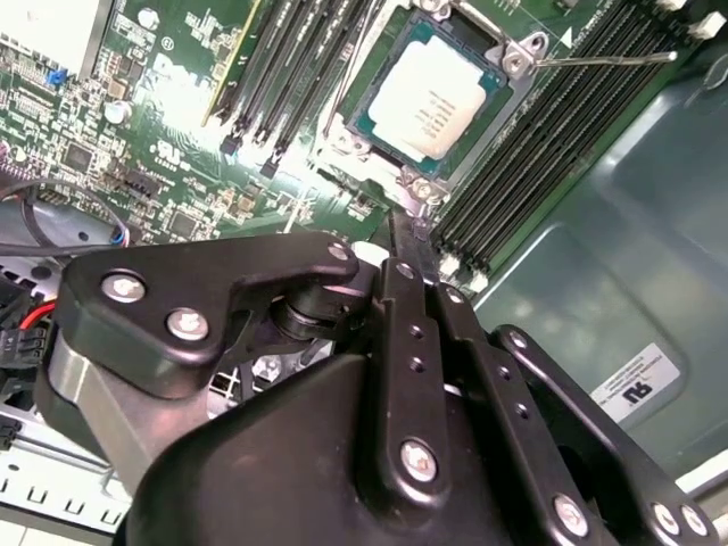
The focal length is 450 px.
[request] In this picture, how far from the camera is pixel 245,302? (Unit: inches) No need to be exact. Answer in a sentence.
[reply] In this image, the depth of pixel 245,302 is roughly 4 inches.
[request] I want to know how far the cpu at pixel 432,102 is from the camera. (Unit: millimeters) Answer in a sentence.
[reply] In camera coordinates, the cpu at pixel 432,102 has a depth of 202 millimeters.
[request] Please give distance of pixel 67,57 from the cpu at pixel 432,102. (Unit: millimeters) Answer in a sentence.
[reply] Pixel 67,57 and the cpu at pixel 432,102 sit about 160 millimeters from each other.
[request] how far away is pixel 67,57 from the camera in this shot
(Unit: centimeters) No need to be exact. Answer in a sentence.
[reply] The z-distance from the camera to pixel 67,57 is 19 centimeters.
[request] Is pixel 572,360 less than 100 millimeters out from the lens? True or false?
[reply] False
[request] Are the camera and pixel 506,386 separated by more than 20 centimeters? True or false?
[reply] False
